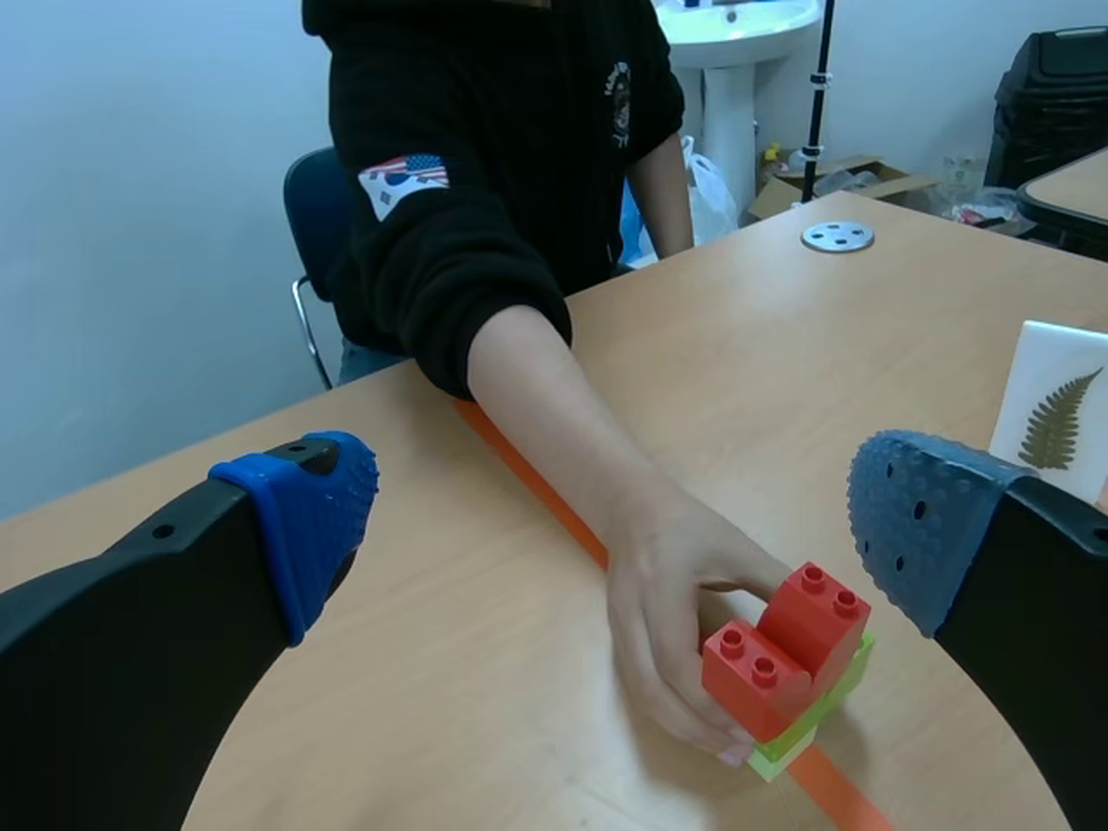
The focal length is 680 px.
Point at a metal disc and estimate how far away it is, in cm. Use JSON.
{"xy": [837, 234], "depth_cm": 75.6}
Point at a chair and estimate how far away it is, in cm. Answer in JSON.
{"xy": [314, 210], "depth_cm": 88.0}
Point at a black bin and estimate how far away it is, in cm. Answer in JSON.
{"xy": [1051, 94], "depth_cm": 193.1}
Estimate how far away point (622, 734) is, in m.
0.335
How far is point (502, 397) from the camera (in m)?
0.453
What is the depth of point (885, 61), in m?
2.173
